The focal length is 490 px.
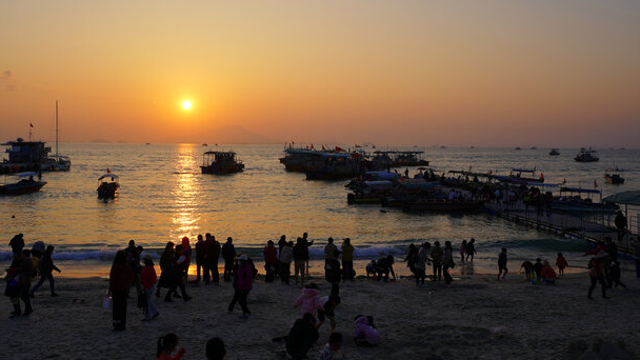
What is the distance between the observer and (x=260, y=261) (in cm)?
2334

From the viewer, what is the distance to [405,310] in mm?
12691

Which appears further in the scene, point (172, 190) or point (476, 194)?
point (172, 190)

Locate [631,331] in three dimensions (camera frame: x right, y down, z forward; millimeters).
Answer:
(6803, 3305, 10639)

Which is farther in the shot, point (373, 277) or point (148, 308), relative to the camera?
point (373, 277)

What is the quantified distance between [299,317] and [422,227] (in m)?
26.2

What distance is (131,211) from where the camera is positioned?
47.5 meters

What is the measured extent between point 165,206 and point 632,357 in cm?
4779

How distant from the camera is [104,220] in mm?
40632

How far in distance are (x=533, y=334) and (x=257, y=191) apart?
198ft

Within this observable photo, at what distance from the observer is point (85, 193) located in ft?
211

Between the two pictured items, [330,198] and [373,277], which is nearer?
[373,277]

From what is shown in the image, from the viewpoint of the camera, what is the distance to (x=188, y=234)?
34520 millimetres

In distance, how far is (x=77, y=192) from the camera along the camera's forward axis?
6554 centimetres

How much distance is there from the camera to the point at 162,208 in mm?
49672

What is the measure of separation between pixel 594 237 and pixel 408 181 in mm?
26854

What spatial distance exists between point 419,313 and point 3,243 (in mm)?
27576

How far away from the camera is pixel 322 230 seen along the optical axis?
36.4 m

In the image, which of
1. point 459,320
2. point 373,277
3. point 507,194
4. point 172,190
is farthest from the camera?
point 172,190

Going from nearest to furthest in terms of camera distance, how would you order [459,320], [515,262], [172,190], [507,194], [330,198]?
1. [459,320]
2. [515,262]
3. [507,194]
4. [330,198]
5. [172,190]

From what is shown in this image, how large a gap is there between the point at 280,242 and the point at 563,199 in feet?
121

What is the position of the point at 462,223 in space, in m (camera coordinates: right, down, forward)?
(11.19, 3.43, 38.35)

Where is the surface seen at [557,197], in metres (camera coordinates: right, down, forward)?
(22.37, 1.64, 45.96)
